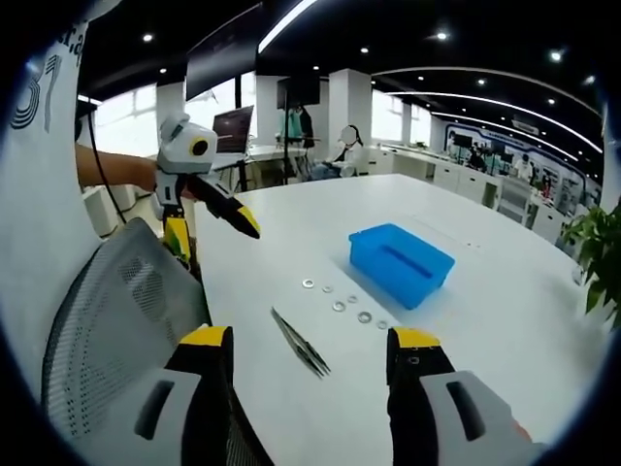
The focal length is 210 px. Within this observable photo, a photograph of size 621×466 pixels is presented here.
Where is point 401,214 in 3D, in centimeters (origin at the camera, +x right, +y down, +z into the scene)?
(28.0, -7.5, 60.3)

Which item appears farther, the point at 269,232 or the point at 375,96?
the point at 375,96

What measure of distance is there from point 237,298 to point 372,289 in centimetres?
21.4

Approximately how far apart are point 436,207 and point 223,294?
2.485 feet

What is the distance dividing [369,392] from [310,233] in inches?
14.36

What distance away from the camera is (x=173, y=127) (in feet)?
0.609

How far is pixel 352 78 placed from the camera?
3.201 meters

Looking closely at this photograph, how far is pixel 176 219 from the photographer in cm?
19.8

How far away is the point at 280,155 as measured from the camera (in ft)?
7.170

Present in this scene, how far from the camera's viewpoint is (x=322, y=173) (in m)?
2.343

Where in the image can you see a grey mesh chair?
(125, 319)

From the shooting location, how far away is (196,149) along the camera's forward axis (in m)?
0.212

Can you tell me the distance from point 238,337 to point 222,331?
0.562ft

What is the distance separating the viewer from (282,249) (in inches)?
16.49

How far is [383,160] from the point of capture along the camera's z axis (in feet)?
10.262

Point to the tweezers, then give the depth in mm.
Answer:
(300, 343), 229 mm

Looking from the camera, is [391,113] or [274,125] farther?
[391,113]

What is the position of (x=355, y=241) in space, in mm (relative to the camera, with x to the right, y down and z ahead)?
(74, 6, 348)

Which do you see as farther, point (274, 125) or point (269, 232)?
point (274, 125)
